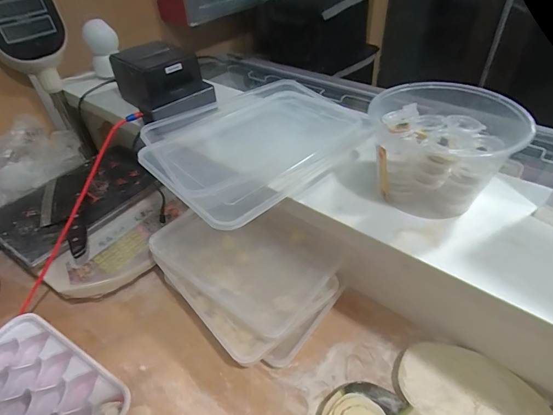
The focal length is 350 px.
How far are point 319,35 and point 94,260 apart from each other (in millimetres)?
1287

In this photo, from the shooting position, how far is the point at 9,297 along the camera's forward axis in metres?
0.688

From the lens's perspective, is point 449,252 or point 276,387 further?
point 276,387

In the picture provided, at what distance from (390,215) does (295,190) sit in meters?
0.123

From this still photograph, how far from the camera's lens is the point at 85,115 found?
0.842 m

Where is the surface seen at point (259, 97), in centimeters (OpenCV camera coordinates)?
(-2.9, -19.2, 60.5)

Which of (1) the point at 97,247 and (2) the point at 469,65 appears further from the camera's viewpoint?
(2) the point at 469,65

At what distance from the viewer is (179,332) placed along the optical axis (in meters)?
0.602

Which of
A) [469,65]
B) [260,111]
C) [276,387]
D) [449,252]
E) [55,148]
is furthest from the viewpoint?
[469,65]

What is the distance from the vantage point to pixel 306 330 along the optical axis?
1.831 feet

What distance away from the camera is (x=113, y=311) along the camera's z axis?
632mm

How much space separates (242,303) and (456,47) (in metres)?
1.760

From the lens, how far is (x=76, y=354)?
1.783 ft

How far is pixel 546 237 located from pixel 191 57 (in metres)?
0.591

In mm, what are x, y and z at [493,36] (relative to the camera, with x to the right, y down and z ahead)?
(984, -775, 1570)

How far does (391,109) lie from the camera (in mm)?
444

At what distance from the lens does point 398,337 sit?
576 millimetres

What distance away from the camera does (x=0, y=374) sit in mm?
542

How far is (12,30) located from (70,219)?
386 mm

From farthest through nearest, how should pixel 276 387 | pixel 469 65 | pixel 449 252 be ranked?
pixel 469 65, pixel 276 387, pixel 449 252

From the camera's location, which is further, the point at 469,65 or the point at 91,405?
the point at 469,65

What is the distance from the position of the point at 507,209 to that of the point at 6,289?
879 millimetres

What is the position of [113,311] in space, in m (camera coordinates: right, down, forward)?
(-0.298, 0.190, 0.633)
